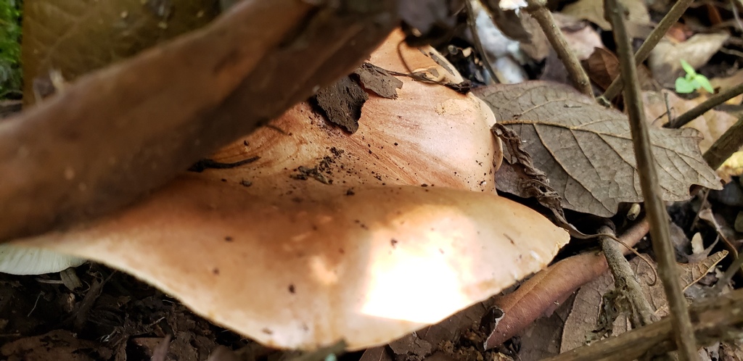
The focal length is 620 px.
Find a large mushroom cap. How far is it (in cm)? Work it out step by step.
Position in the image: (334, 222)
Edges: (26, 244), (561, 230)
Apparent size = sqrt((561 - 26)**2 + (244 - 230)**2) = 535 px
True size ~ 12.0 cm
Depth = focal length * true size / apparent size = 620 * 12.0 / 535 = 13.9 cm
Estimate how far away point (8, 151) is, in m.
0.10
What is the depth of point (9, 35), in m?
0.14
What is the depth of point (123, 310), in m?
0.20
